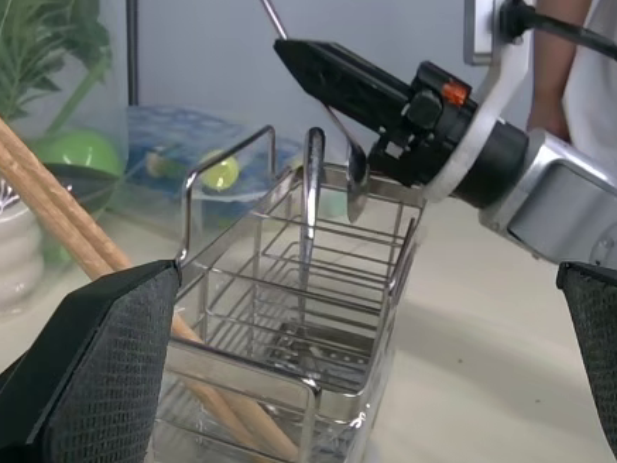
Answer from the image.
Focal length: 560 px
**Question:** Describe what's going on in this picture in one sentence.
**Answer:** A robot arm with a black gripper is at a wire basket on a pale table, with spoons and a pair of long sticks in or near the basket and a plant off to the left.

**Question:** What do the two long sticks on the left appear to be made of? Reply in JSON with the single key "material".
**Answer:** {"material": "wood or bamboo"}

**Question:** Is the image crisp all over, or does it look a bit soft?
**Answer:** It looks a bit soft, with fine detail slightly blurred, especially in the background.

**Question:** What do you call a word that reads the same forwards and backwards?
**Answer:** A palindrome

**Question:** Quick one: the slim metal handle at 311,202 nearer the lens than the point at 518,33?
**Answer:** No.

